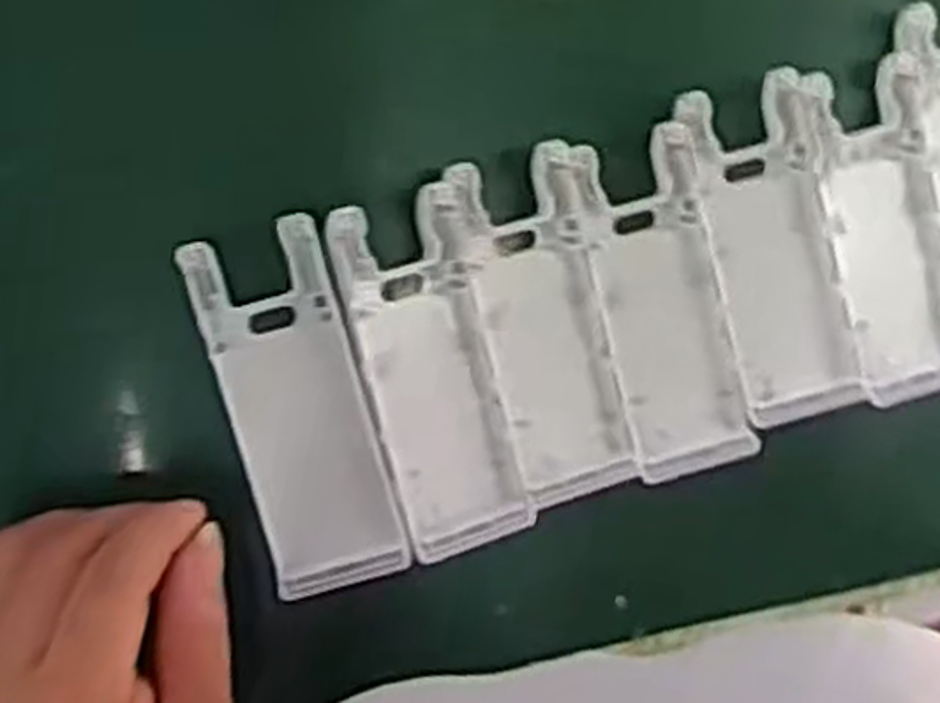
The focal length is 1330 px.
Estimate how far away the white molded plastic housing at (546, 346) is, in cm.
40.2
